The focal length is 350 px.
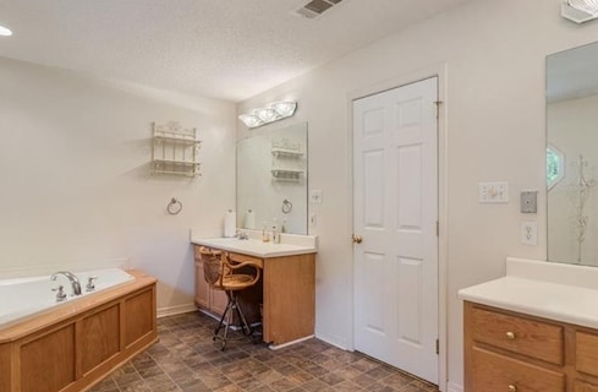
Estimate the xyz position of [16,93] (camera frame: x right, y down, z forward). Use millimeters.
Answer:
(-2549, -924, 3316)

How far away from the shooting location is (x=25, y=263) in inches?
130

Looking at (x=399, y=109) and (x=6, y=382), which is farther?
(x=399, y=109)

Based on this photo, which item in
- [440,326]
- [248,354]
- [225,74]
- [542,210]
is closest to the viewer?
[542,210]

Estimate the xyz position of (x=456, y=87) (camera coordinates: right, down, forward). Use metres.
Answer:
(1.02, -0.70, 2.25)

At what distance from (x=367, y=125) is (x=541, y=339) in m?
1.92

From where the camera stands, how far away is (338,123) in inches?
123

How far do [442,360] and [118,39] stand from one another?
3342mm

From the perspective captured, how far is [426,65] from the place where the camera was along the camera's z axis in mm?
2426

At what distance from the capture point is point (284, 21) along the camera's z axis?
2514 millimetres

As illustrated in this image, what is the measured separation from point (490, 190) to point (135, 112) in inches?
141

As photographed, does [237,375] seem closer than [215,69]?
Yes

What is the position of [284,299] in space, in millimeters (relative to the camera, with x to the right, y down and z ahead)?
(-121, 898, 3084)

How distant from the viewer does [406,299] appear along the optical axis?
8.39 ft

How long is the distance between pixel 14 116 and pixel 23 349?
2283mm

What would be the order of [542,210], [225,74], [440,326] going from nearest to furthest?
[542,210], [440,326], [225,74]

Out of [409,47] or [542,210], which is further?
[409,47]

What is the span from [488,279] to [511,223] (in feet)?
1.20

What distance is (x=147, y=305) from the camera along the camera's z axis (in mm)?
3191

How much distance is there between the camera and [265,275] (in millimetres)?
2976

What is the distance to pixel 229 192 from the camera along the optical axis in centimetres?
460

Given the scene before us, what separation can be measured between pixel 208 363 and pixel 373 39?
112 inches

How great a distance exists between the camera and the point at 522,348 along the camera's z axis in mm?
1436
